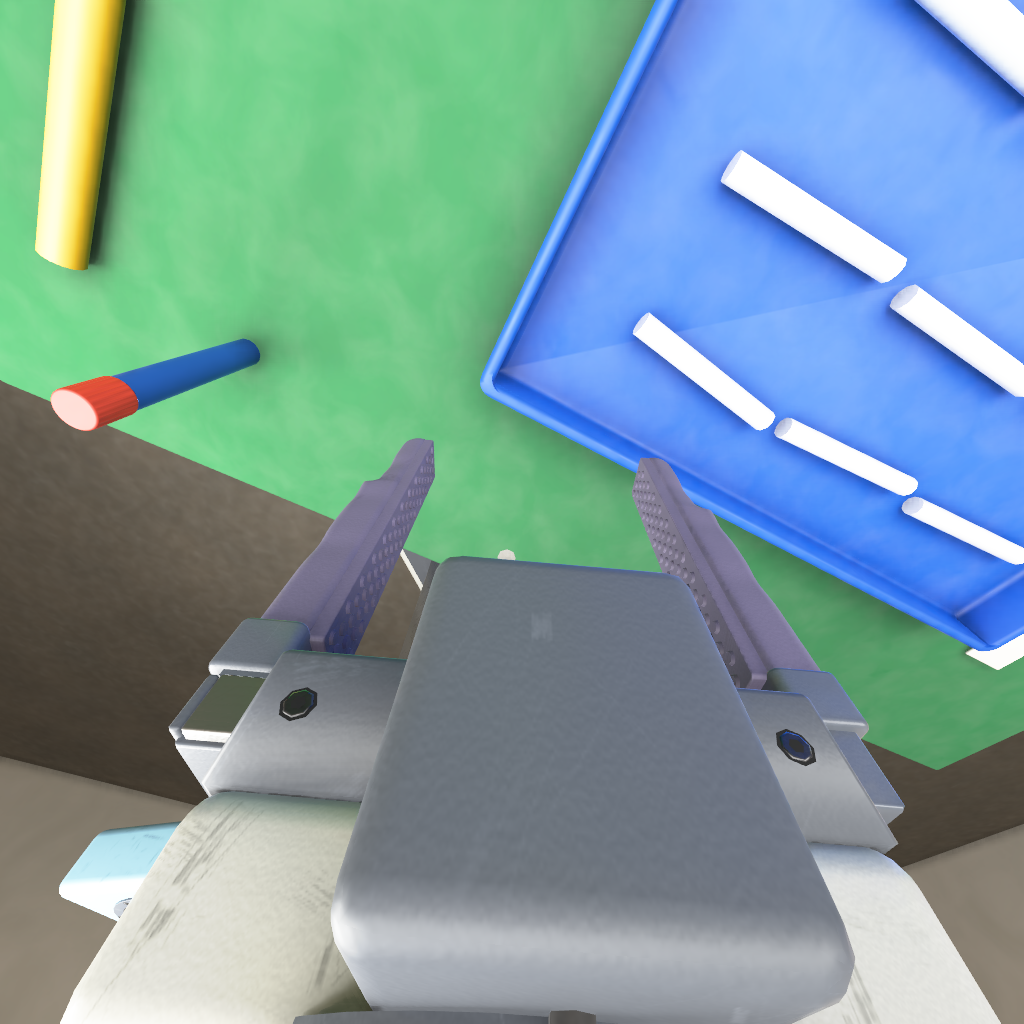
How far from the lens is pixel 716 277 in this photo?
1.012ft

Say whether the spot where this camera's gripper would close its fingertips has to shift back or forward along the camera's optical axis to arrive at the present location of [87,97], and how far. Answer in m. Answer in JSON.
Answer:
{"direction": "forward", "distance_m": 0.095}

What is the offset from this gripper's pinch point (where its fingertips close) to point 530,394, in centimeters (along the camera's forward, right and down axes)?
(17.7, 0.6, -8.0)

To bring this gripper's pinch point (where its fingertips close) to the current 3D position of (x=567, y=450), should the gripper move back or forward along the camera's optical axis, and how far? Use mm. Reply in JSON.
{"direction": "forward", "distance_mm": 230}

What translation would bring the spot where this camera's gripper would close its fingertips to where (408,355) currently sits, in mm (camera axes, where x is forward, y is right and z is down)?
(190, -99, -117)

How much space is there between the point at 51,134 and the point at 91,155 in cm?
1.8

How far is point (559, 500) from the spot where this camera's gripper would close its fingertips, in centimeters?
26.2

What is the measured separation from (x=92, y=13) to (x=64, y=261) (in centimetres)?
15.3

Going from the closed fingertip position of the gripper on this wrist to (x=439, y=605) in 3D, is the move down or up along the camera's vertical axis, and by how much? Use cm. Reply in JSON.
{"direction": "down", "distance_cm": 2.8}

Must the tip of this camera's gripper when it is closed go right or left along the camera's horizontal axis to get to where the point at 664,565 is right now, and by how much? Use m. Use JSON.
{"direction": "right", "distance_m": 0.037}

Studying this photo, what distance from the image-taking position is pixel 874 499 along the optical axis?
1.308 feet

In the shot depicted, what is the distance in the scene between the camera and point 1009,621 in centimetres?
42.8

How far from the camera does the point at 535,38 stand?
0.837 ft

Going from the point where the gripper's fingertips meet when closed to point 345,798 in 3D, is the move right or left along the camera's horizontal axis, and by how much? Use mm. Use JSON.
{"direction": "left", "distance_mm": 28}

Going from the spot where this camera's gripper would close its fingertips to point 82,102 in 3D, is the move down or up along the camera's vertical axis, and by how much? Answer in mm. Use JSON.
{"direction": "up", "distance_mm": 241}

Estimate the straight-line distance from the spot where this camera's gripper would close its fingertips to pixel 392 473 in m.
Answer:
0.058

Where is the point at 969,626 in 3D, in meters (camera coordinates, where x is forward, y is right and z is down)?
(0.455, 0.502, 0.126)

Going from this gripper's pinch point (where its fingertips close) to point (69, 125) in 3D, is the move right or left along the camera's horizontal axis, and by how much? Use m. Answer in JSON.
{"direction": "left", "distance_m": 0.294}

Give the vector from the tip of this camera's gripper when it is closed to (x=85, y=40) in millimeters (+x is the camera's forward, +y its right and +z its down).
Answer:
(79, -263, -263)
